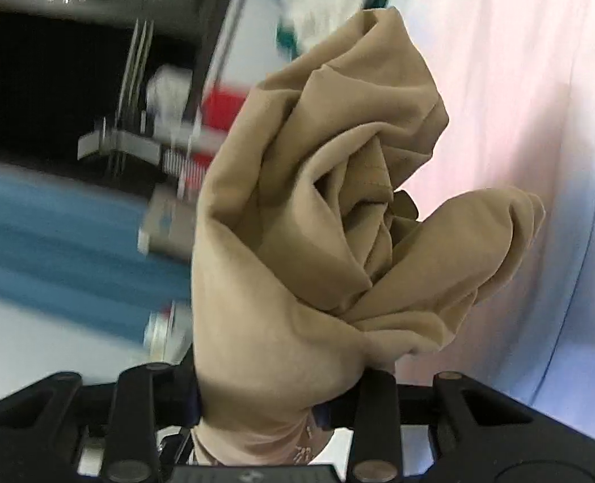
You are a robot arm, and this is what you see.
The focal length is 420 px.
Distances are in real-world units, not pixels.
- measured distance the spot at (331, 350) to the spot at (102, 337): 8.0 ft
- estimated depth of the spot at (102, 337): 7.2 ft
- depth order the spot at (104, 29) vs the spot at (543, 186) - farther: the spot at (104, 29)
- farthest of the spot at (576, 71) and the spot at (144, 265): the spot at (144, 265)
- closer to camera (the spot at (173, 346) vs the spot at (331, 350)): the spot at (331, 350)
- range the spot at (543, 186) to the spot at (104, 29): 6.4 ft
